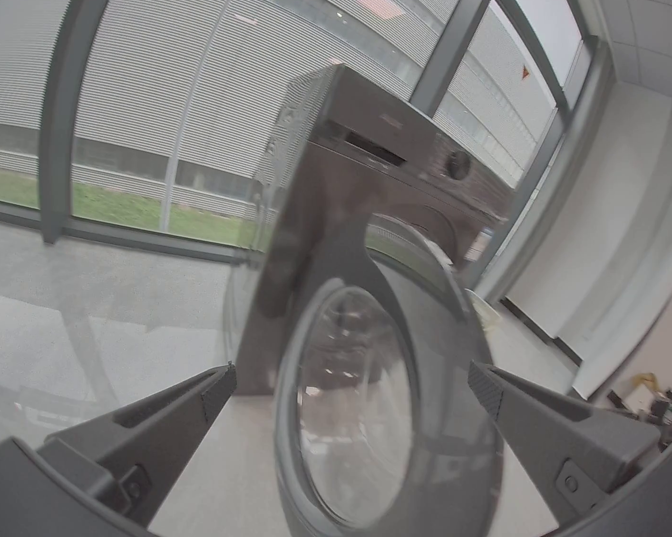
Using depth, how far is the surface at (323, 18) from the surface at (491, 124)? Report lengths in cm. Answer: 127.2 centimetres
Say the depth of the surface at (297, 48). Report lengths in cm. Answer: 75.9 centimetres
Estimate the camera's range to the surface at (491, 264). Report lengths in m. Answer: 2.152 metres
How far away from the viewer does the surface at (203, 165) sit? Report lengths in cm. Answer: 93.1 centimetres
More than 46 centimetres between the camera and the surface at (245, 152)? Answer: yes
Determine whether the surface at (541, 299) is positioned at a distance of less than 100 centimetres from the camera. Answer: no
